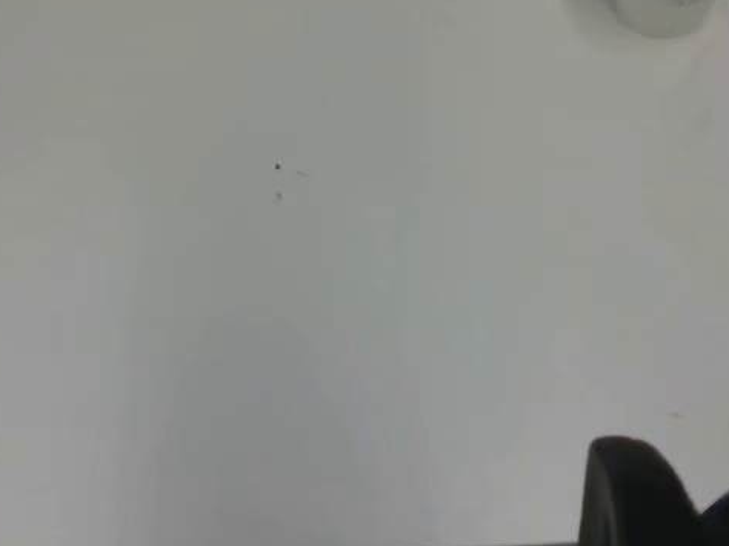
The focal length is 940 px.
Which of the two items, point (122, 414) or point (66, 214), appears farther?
point (66, 214)

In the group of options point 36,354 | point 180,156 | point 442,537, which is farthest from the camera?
point 180,156

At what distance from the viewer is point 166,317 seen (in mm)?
520

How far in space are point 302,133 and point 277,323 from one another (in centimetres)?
12.9

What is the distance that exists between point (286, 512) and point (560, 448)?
142 millimetres

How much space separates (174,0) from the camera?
629 mm

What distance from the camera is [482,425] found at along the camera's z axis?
0.487m

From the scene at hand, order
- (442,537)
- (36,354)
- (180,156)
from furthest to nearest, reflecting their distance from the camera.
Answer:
(180,156), (36,354), (442,537)

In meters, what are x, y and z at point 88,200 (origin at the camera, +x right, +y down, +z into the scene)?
(-0.163, -0.043, 0.556)

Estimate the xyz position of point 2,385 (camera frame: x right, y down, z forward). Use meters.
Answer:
(-0.193, 0.060, 0.503)

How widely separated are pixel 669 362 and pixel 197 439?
9.90 inches

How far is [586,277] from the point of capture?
52.6 cm

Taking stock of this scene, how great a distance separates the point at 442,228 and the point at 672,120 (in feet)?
0.522

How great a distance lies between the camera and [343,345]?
0.510 m

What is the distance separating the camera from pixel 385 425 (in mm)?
488

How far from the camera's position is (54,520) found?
0.468 metres

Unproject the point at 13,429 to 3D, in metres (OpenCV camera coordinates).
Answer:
(-0.183, 0.082, 0.491)

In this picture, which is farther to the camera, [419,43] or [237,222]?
[419,43]

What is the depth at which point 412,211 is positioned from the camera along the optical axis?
0.549 meters

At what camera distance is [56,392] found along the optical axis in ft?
1.639

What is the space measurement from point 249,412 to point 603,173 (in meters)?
0.250

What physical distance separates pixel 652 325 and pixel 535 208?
0.308 feet

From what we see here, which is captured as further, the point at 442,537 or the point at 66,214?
the point at 66,214
